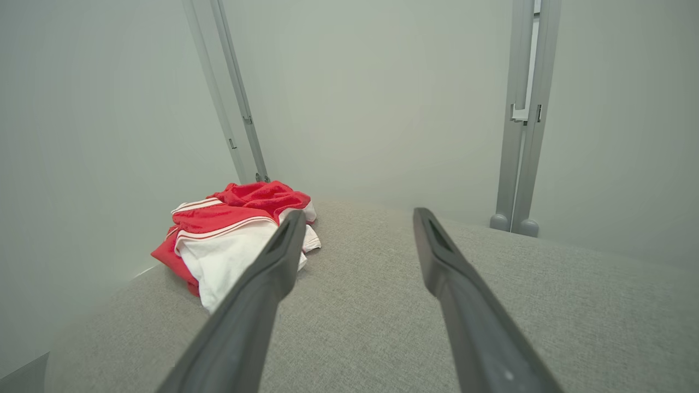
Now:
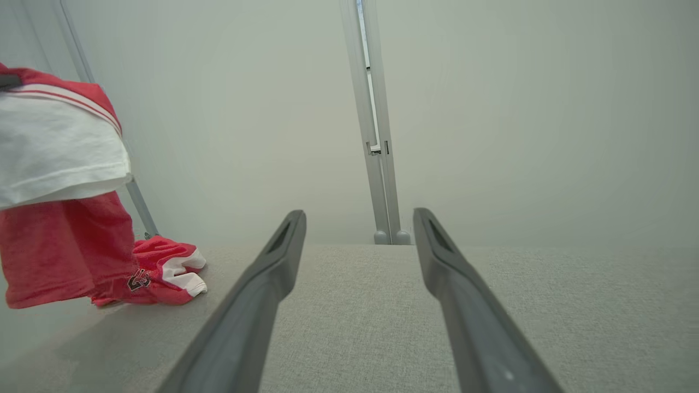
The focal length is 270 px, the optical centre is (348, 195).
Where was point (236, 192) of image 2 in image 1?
[342, 147]
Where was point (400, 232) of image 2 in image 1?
[526, 221]
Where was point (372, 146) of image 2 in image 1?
[517, 110]
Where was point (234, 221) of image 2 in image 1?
[335, 176]
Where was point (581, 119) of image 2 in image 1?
out of view
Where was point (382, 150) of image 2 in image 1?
[530, 118]
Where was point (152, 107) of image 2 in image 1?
[273, 51]
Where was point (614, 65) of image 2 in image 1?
out of view
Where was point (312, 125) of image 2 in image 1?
[442, 79]
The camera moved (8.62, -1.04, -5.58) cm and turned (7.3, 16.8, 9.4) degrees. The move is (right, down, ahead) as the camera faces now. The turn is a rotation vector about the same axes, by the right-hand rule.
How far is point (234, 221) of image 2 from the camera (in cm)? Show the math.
Same point in image 1: (335, 176)
Lens distortion: small
With the camera's turn undone = (335, 176) rotated by (-7.3, -16.8, -9.4) degrees = (252, 220)
Disparity in x = 252 − 234 = 18 px
Pixels from centre = 252 − 348 = -96 px
Depth = (focal length × move right − pixels from centre × move ahead) ÷ disparity = (270 × 8.62 − (-96) × (-5.58)) ÷ 18 = (2327.4 − 535.68) ÷ 18 = 1791.72 ÷ 18 = 99.5 cm
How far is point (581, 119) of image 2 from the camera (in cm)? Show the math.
Same point in image 1: out of view, so can't triangulate
Depth ≈ 53.5 cm
